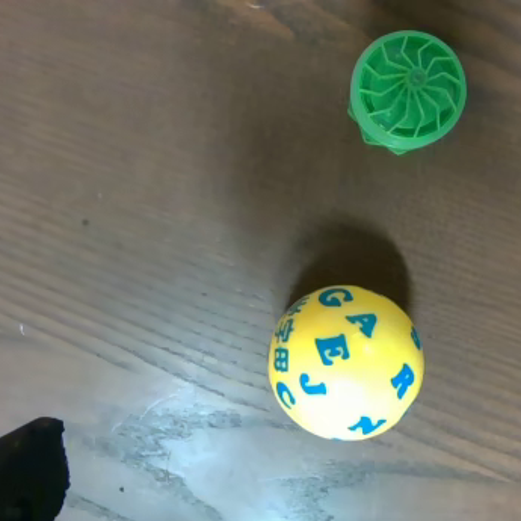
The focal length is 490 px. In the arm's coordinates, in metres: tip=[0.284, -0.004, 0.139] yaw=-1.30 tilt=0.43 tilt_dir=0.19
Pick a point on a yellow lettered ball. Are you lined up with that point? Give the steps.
Yellow lettered ball: at (346, 363)
Where the gripper would land: (281, 351)
Offset right in the picture ≈ 0.023 m
Offset up in the picture ≈ -0.001 m
Picture right, in the arm's axes = (cos(yaw), sin(yaw)) = (cos(-1.30), sin(-1.30)) = (0.267, -0.964)
Picture up, in the arm's axes = (-sin(yaw), cos(yaw)) = (0.964, 0.267)
Move = offset right × picture right + offset up × picture up = 0.023 × (0.267, -0.964) + (-0.001) × (0.964, 0.267) = (0.005, -0.022) m
Goal = tip + move = (0.284, -0.004) + (0.005, -0.022) = (0.289, -0.026) m
Distance to move = √(0.005² + (-0.022)²) = 0.023 m
Lined up (within 0.02 m)? 0.023 ≥ 0.02, so no
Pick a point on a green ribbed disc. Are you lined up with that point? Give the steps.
Green ribbed disc: at (406, 91)
Where the gripper would land: (281, 351)
Offset right in the picture ≈ 0.055 m
Offset up in the picture ≈ 0.111 m
Picture right, in the arm's axes = (cos(yaw), sin(yaw)) = (cos(-1.30), sin(-1.30)) = (0.267, -0.964)
Picture up, in the arm's axes = (-sin(yaw), cos(yaw)) = (0.964, 0.267)
Move = offset right × picture right + offset up × picture up = 0.055 × (0.267, -0.964) + 0.111 × (0.964, 0.267) = (0.122, -0.023) m
Goal = tip + move = (0.284, -0.004) + (0.122, -0.023) = (0.406, -0.027) m
Distance to move = √(0.122² + (-0.023)²) = 0.124 m
Lined up (within 0.02 m)? 0.124 ≥ 0.02, so no
